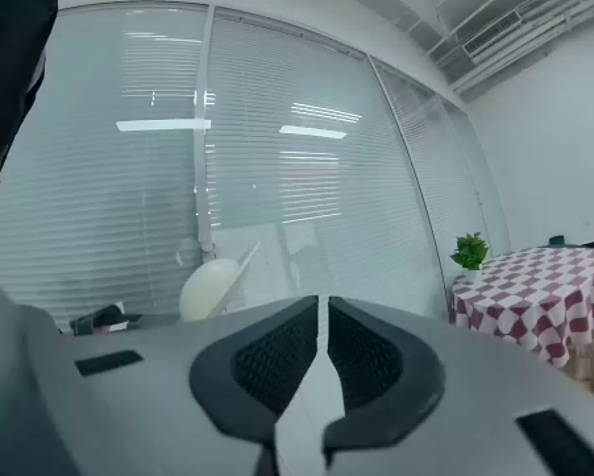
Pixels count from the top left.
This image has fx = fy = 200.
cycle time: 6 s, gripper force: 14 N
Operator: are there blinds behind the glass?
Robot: Yes, horizontal ones.
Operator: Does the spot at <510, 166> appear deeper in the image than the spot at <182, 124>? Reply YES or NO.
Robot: YES.
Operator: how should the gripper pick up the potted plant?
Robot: Grip it gently by the pot and keep it upright, without squeezing the leaves.
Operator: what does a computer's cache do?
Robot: It keeps frequently used data close at hand so it can be accessed faster.
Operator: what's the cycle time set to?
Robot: The cycle time is 6 s.
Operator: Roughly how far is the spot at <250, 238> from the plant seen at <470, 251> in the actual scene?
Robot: approx 99.2cm
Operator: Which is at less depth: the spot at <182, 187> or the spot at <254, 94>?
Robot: I'd say the spot at <182, 187>.
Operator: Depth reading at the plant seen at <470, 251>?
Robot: 76.4cm from the camera.
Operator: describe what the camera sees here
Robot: A wide-angle gripper view of a room with glass partitions and blinds, a white rounded object on the left, and a checkered cloth and a green plant on the right.
